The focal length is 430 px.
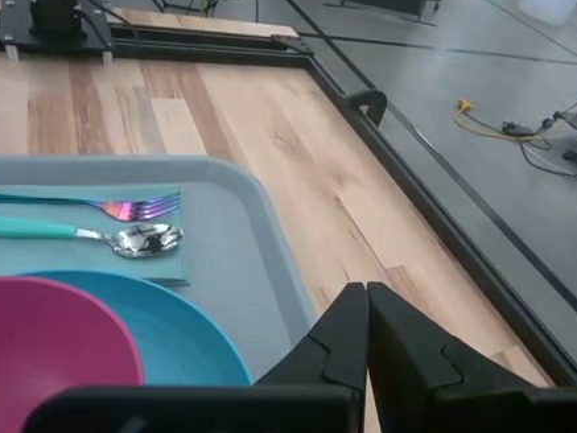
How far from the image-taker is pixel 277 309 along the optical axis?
370mm

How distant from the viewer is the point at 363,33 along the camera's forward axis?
3.66 metres

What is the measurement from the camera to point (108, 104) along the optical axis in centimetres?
53.6

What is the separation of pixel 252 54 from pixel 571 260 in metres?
2.06

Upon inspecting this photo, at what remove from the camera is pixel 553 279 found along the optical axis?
190.1 cm

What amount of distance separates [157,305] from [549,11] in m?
5.62

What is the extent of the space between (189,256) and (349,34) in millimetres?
3589

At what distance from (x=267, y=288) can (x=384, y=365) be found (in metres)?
0.31

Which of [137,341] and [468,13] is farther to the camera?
[468,13]

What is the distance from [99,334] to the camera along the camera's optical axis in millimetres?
257

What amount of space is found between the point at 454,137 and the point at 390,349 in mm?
2904

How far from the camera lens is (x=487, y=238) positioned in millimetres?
2032

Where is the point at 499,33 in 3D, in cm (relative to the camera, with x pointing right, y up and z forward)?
(226.6, 196.3, 443.9)

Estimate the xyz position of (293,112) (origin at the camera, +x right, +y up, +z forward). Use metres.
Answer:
(0.009, 0.150, 0.626)

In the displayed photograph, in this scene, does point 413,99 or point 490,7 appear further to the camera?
point 490,7

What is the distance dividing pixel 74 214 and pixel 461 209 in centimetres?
206.6

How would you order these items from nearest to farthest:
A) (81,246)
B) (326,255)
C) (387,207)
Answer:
(81,246), (326,255), (387,207)

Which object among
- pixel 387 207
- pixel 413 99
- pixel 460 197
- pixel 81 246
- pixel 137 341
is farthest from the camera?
pixel 413 99

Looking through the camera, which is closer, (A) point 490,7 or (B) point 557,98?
(B) point 557,98

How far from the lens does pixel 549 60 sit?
14.116 feet

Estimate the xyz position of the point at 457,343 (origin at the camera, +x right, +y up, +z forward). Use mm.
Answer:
(28, -21, 70)

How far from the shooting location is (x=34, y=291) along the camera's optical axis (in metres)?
0.25

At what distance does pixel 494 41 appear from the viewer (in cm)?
422.4
